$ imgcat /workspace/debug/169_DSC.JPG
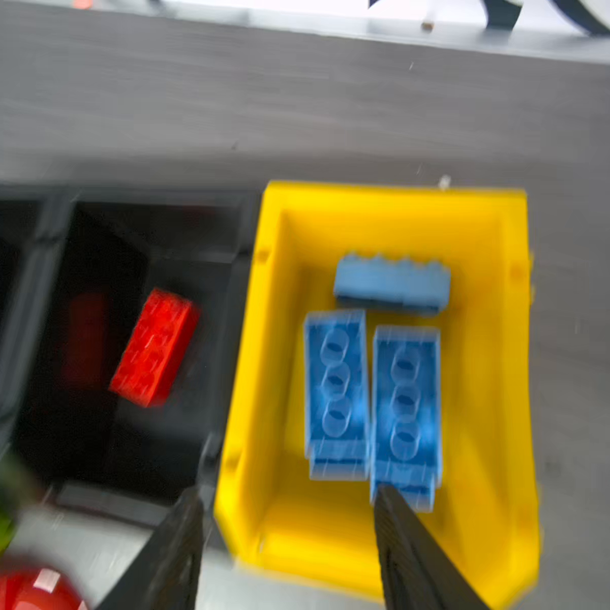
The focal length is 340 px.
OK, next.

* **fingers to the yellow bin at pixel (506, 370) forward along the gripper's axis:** 2 in
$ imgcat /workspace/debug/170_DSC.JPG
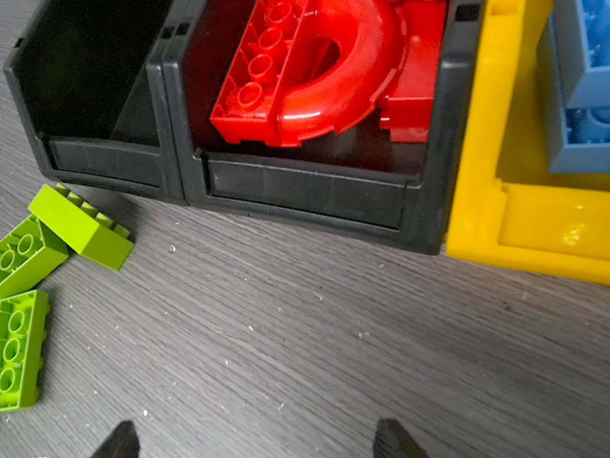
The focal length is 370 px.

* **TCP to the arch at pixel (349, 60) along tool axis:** 5 in
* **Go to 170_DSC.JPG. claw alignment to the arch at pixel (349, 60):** right 2 in, then up 3 in
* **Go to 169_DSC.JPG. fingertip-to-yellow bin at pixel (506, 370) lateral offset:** right 3 in
